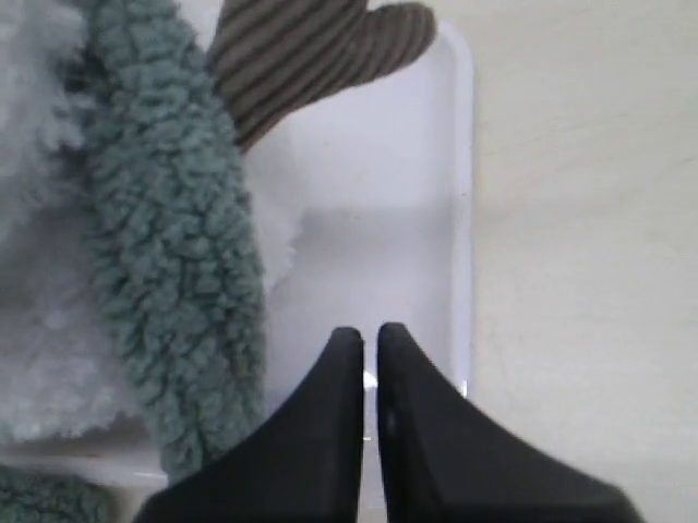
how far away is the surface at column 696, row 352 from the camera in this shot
about 19 cm
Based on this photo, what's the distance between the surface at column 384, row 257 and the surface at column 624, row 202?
about 10 cm
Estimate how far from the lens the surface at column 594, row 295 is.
about 20 cm
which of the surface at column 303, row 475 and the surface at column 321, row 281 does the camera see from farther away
the surface at column 321, row 281
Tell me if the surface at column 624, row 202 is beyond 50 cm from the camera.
no
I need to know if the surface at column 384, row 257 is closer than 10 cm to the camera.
no
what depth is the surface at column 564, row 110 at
about 23 cm
